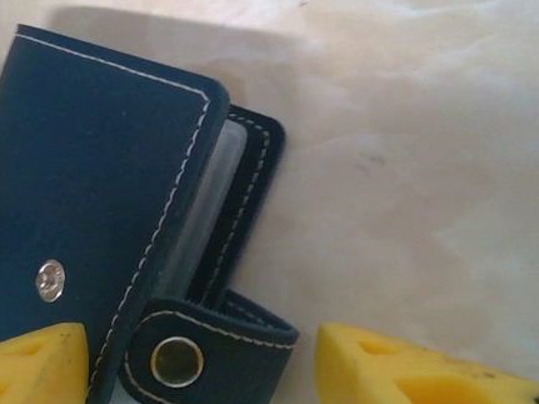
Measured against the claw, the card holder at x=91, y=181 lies left.
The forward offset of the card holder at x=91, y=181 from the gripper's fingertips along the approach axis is 2.4 centimetres.
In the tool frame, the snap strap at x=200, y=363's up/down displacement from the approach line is 0.5 centimetres down.
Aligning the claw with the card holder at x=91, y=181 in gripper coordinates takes 2.3 centimetres left and 2.3 centimetres up.
